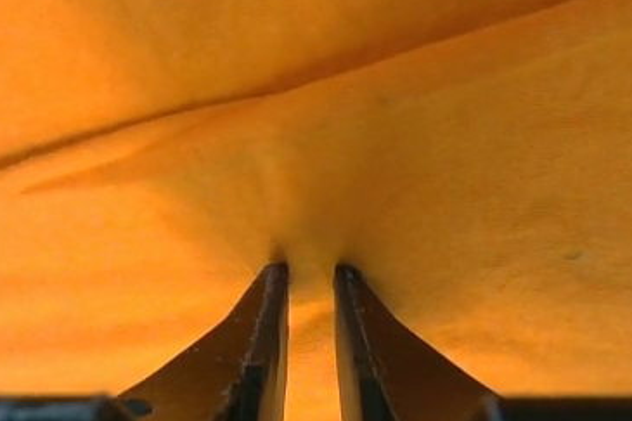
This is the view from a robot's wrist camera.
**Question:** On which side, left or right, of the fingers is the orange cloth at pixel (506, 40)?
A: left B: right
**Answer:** B

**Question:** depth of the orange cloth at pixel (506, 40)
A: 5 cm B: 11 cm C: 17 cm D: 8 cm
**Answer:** B

